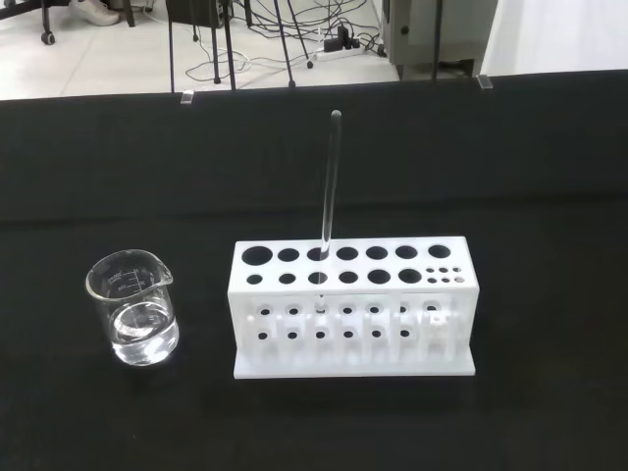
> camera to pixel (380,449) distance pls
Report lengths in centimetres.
About 51.9 centimetres from the camera.
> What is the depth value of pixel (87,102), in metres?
Pixel (87,102) sits about 1.009 metres away.
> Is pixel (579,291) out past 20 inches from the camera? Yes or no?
yes
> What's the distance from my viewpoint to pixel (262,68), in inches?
Pixel (262,68) sits about 109.5 inches away.
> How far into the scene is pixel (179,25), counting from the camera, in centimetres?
319.9 centimetres, roughly.
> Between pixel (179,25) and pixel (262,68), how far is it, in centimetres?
Just about 72.2 centimetres.
